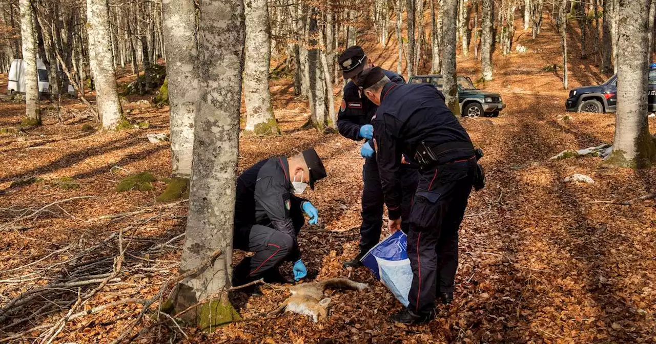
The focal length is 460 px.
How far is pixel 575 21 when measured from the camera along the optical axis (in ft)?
140

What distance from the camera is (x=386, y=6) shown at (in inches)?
1779

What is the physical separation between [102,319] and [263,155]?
7.12 metres

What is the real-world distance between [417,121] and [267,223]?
1.88 metres

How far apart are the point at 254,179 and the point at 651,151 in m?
7.21

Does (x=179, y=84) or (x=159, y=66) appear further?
(x=159, y=66)

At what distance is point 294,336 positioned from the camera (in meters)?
3.67

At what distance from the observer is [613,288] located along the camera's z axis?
13.5ft

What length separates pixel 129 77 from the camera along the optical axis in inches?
1684

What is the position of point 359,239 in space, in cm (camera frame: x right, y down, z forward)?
(41, 87, 589)

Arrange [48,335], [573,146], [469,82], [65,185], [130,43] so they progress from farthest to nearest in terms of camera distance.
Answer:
[130,43] > [469,82] > [573,146] > [65,185] > [48,335]

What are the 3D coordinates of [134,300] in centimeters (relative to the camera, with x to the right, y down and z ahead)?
(-156, 103, 369)

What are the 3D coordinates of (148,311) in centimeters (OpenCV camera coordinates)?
(-150, 117, 384)

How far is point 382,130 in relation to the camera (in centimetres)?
373

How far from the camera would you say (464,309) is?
400 centimetres

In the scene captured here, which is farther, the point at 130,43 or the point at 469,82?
the point at 130,43

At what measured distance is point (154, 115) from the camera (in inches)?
846

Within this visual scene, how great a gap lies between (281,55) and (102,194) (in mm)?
35715

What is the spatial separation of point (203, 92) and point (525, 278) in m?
3.44

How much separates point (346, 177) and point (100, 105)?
8771 millimetres

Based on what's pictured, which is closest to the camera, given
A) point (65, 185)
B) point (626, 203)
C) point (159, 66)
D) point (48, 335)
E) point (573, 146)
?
point (48, 335)

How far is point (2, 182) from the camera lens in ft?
27.6

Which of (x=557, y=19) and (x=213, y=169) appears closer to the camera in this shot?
(x=213, y=169)
